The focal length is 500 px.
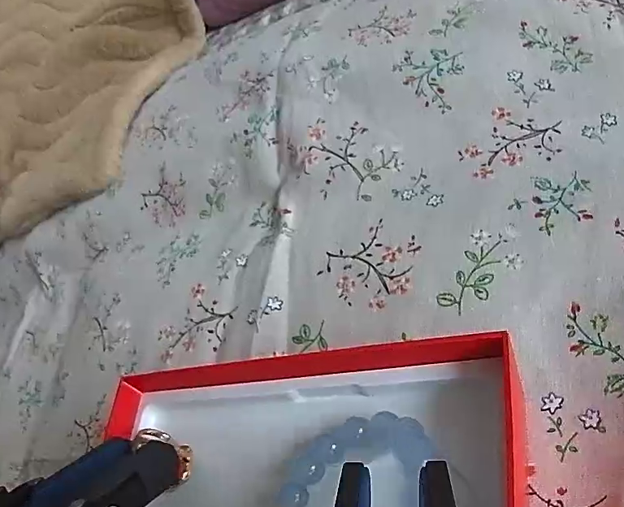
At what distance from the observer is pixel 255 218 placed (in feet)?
1.107

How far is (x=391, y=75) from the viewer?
1.037ft

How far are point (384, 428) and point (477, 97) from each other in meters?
0.214

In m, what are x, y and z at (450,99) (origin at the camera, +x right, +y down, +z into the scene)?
(0.082, -0.098, 0.293)

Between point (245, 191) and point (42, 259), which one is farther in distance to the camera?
point (42, 259)

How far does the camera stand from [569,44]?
0.265m

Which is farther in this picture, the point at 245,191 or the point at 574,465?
the point at 245,191

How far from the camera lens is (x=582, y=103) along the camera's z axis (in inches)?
9.86

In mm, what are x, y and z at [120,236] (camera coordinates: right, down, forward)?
(-175, -21, 435)

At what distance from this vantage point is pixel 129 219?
0.427m

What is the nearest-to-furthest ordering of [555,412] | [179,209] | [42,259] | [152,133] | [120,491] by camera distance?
[120,491] < [555,412] < [179,209] < [152,133] < [42,259]

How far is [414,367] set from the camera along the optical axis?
172mm

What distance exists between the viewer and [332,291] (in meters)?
0.264

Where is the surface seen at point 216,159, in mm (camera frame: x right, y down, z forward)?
(-74, -73, 377)

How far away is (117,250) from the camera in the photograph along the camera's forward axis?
43.6 cm

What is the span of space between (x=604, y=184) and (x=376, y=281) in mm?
127

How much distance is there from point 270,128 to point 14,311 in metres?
0.451

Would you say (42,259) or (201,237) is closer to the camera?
(201,237)

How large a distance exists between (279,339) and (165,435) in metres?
0.081

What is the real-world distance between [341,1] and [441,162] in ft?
0.750

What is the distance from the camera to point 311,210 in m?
0.312

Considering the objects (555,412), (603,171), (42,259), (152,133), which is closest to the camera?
(555,412)

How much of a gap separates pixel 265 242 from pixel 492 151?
14.5 centimetres
